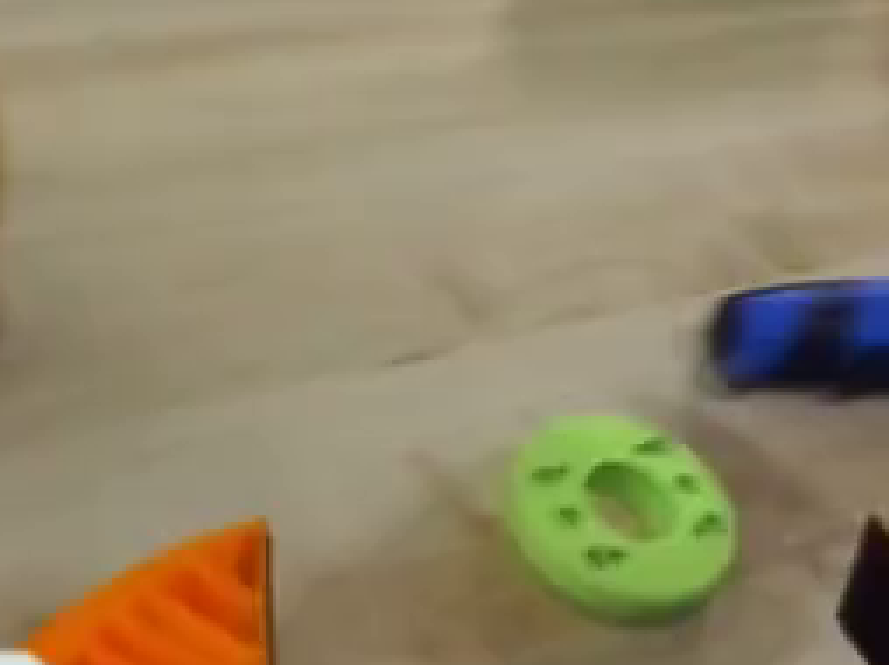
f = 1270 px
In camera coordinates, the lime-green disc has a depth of 20.3 inches.
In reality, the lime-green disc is 3.6 inches wide.
